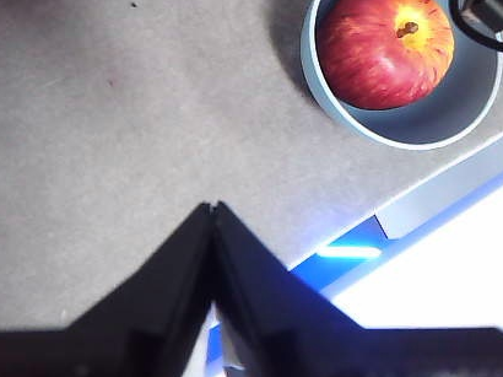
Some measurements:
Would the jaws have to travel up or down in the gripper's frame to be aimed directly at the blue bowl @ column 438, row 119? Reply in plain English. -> In gripper coordinates, the vertical direction toward the blue bowl @ column 438, row 119 is down.
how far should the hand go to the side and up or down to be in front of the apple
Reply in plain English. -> Centering the claw on the apple means moving it 9.4 centimeters to the right and 0.3 centimeters up.
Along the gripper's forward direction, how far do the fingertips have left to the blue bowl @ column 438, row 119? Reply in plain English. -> The along-axis distance from the fingertips to the blue bowl works out to 18.8 centimeters.
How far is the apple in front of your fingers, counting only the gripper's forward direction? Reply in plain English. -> Only counting the approach direction, the apple is forward of the fingertip plane by 17.9 centimeters.
